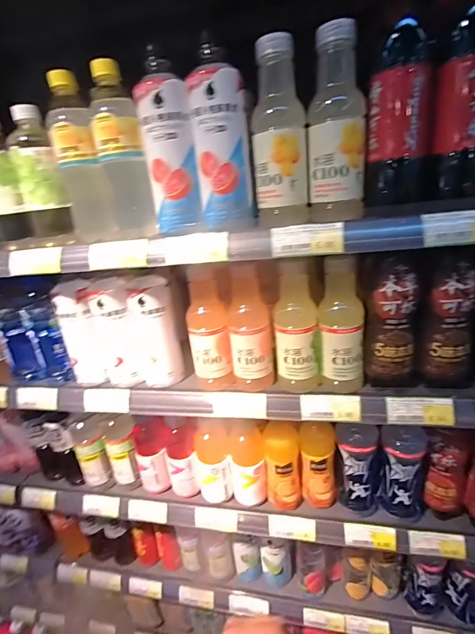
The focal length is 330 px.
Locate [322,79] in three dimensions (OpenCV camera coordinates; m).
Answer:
(0.095, -0.267, 0.374)

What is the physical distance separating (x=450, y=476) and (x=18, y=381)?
78.5 cm

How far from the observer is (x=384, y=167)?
0.385 metres

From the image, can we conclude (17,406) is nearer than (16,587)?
Yes

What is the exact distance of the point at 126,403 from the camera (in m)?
0.575

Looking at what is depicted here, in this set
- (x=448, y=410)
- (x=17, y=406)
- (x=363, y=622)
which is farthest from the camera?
(x=363, y=622)

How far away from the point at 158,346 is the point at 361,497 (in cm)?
44.8

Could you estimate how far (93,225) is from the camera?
0.480 m

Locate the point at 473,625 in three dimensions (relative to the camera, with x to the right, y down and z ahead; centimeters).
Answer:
(46.2, 60.5, 65.4)

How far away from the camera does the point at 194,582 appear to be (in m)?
0.801

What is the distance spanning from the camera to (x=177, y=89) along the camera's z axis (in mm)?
388

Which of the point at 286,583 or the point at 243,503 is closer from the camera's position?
the point at 243,503

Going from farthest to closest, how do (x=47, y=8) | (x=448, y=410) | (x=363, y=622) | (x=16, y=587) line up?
(x=16, y=587)
(x=363, y=622)
(x=47, y=8)
(x=448, y=410)

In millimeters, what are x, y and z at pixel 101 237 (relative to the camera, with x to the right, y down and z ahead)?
(-198, -115, 483)

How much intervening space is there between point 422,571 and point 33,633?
121.3 cm

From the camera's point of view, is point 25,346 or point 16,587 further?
point 16,587

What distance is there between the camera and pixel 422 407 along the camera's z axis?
469 mm

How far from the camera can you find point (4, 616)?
1.077 metres

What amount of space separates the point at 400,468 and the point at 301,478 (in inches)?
7.07

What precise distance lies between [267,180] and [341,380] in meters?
0.302

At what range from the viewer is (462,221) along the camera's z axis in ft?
1.193

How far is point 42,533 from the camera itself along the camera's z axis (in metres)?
0.872

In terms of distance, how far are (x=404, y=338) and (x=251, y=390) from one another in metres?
0.240
